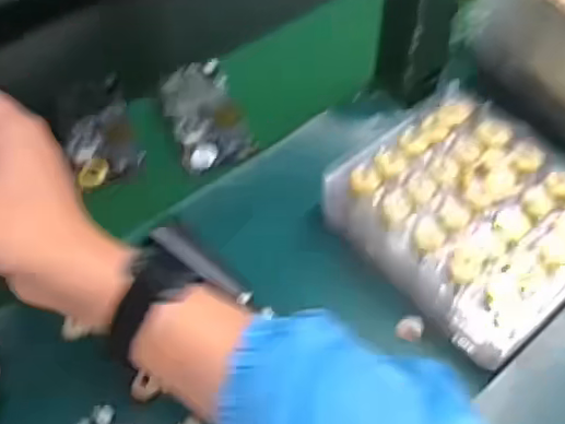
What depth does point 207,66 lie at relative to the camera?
24.77 inches

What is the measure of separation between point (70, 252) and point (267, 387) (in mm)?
134

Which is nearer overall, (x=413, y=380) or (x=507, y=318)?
(x=413, y=380)

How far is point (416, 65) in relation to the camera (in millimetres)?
535

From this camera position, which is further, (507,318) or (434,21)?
(434,21)

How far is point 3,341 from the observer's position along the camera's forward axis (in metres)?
0.509

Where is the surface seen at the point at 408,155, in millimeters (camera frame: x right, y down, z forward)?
(92, -41, 480)

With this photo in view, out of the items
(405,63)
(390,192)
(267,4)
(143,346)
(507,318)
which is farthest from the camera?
(267,4)

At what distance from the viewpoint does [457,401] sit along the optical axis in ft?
1.053

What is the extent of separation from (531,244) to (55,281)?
11.95 inches

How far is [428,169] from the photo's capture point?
0.478 m

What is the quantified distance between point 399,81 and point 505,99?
135 mm

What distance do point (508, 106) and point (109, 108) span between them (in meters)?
0.369

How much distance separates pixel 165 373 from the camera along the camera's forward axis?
1.152 ft

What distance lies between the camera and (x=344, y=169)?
0.480 m

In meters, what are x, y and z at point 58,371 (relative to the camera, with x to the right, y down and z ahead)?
(-0.184, 0.131, 0.541)

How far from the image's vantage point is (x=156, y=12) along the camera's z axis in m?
0.891

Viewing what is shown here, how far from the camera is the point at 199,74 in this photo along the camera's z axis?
24.42 inches

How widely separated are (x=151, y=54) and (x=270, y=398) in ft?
2.240

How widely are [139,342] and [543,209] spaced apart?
28.5cm

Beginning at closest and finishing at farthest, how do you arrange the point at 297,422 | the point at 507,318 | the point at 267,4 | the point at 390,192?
the point at 297,422 → the point at 507,318 → the point at 390,192 → the point at 267,4

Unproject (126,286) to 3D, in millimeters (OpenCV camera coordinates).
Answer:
(-84, 40, 352)

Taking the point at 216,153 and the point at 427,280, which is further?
the point at 216,153
